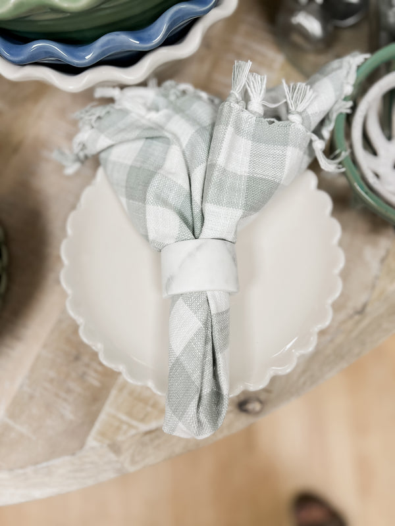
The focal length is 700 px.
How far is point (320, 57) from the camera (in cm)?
67.1
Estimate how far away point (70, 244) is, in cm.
56.7
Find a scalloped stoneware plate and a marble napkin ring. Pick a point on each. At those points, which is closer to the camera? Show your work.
Scalloped stoneware plate: pixel (258, 309), depth ≈ 55.4 cm
Marble napkin ring: pixel (199, 267), depth ≈ 49.9 cm
Compare the depths: 49.9 < 55.4
Closer to the camera: marble napkin ring
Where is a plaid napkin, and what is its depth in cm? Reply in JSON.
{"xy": [208, 193], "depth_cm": 51.2}
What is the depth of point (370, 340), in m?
0.63
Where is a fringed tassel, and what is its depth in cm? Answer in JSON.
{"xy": [256, 93], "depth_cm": 52.3}
